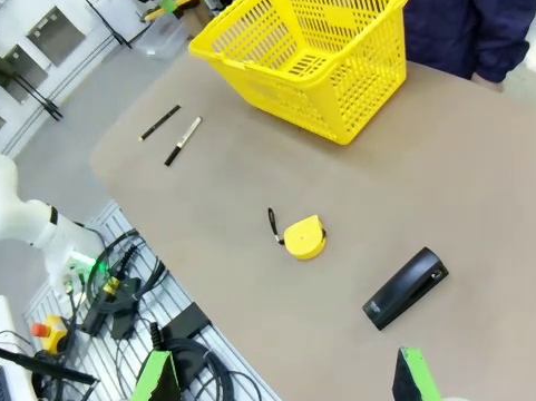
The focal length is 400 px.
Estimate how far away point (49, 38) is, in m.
3.279
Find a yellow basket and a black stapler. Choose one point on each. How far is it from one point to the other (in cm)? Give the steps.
Yellow basket: pixel (310, 47), depth ~ 82.8 cm
Black stapler: pixel (425, 270), depth ~ 46.5 cm
Offset in the image plane ~ 46.6 cm
Depth offset = 82.8 - 46.5 = 36.3 cm
Total distance = sqrt(offset in the image plane**2 + depth offset**2) = sqrt(46.6**2 + 36.3**2) = 59.1 cm
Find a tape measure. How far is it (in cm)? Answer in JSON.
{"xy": [303, 238], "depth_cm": 59.3}
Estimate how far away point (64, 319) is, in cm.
96.0
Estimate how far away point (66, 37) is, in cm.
338.2
